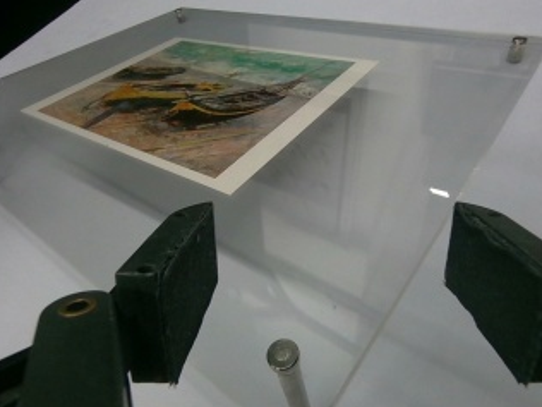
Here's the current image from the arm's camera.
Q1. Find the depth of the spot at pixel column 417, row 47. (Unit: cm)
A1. Looks like 23.8 centimetres.

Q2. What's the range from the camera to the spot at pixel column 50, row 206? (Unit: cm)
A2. Its depth is about 26.4 centimetres.

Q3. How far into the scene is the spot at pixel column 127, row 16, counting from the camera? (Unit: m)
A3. Approximately 0.435 metres.

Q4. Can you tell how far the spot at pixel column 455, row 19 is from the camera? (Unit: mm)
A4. Approximately 243 millimetres.

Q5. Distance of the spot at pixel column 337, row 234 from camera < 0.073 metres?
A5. No

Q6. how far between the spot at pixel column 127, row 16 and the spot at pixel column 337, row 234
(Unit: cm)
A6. It comes to 39.5 centimetres.

